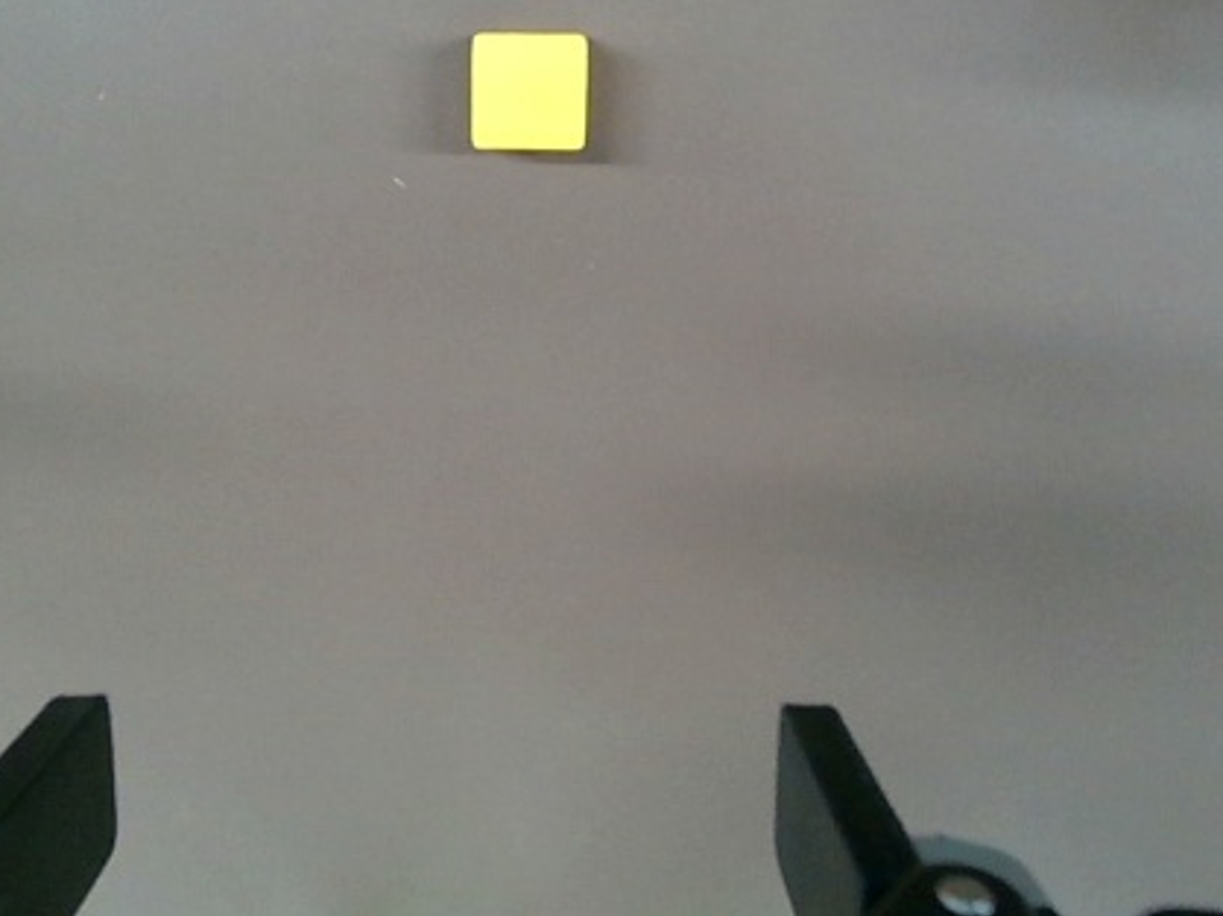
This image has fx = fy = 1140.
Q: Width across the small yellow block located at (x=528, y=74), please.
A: approx. 49 mm
